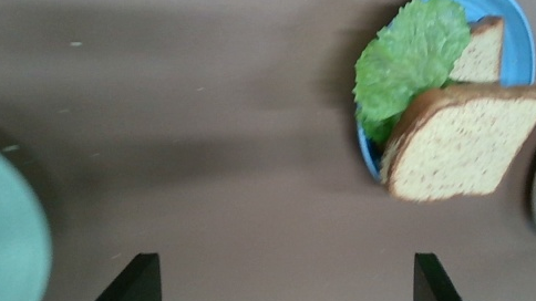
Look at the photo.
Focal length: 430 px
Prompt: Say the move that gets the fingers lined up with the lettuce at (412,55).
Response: Right 79 millimeters, up 81 millimeters

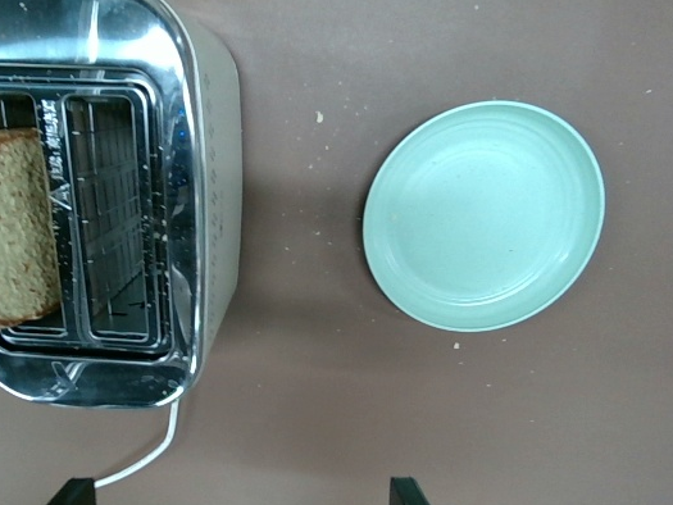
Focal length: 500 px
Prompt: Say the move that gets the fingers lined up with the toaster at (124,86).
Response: Left 66 millimeters, up 162 millimeters

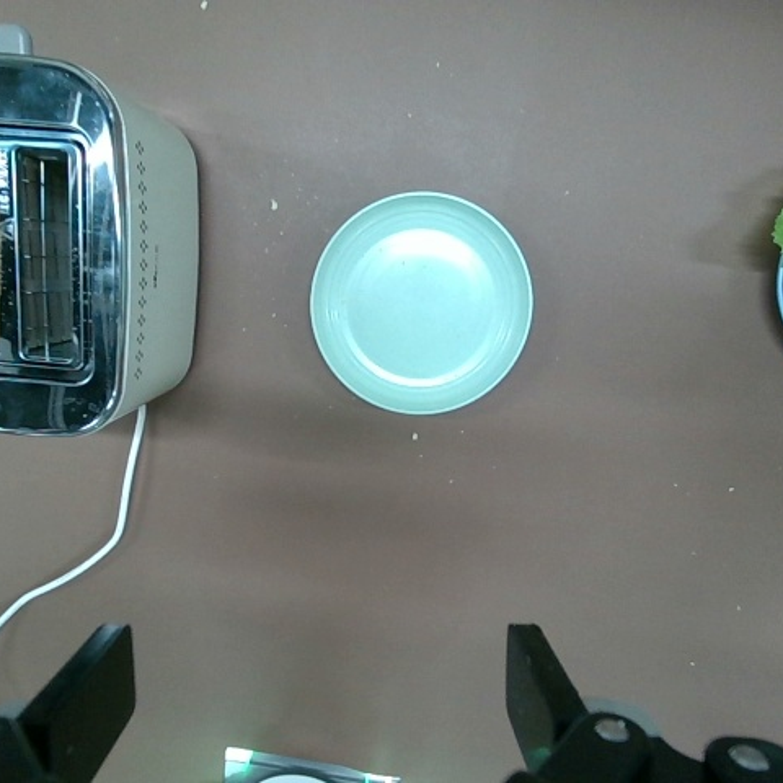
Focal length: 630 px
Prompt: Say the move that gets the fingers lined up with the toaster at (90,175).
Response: Left 165 millimeters, up 184 millimeters

